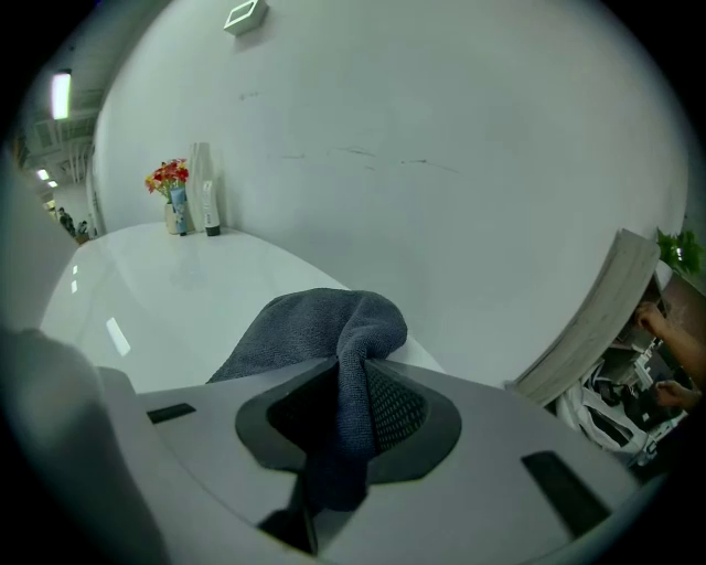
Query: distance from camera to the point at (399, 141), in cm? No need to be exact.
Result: 22 centimetres
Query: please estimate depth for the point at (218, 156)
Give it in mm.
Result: 283 millimetres
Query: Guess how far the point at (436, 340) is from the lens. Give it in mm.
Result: 382 millimetres
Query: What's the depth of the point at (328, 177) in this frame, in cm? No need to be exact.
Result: 27 centimetres
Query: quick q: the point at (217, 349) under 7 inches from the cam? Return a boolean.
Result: true
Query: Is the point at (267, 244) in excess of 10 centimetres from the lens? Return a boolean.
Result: true
